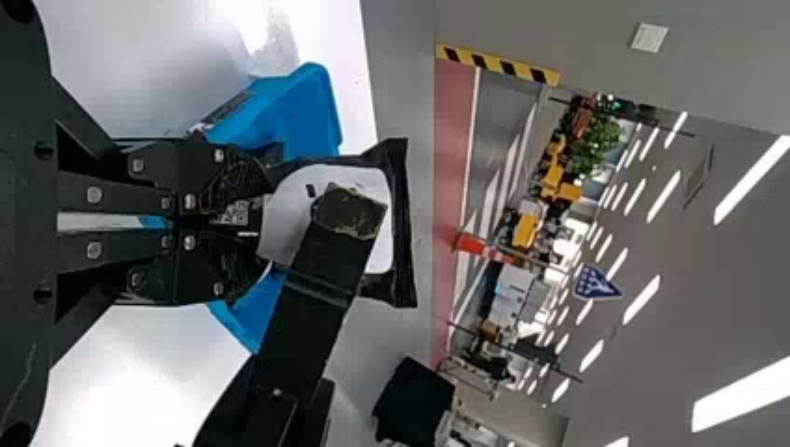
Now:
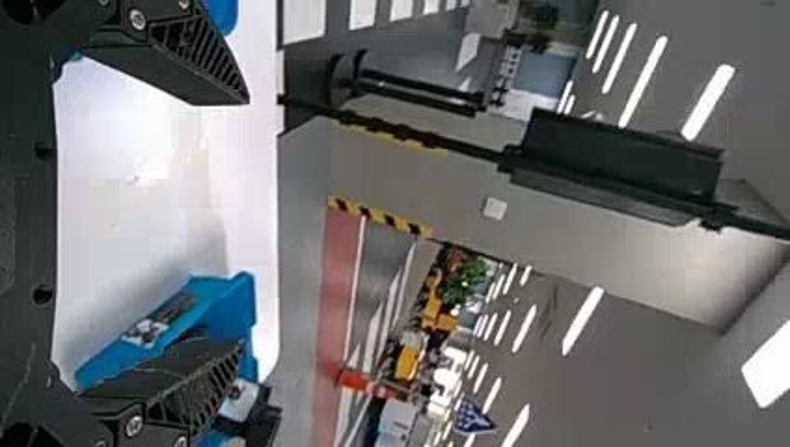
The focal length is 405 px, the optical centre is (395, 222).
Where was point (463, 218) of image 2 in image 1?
[605, 54]
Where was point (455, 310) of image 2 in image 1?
[578, 180]
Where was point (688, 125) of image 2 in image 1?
out of view
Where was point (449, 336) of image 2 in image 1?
[570, 207]
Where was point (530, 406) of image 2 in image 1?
[660, 277]
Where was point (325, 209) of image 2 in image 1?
[433, 60]
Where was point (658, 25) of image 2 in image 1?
out of view
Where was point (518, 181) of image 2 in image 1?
out of view
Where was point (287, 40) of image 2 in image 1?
out of view
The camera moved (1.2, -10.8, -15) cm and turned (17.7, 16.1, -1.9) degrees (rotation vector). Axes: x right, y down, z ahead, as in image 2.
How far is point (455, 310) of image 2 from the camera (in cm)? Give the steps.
In image 1: (578, 180)
Lens distortion: small
With the camera's turn undone = (578, 180) rotated by (-17.7, -16.1, 1.9) degrees = (454, 310)
Parallax in x = 454 - 455 = -1 px, too small to triangulate
Estimated depth ≈ 1082.1 cm
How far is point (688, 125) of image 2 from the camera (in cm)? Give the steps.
In image 1: out of view, so can't triangulate
Estimated depth ≈ 366.5 cm
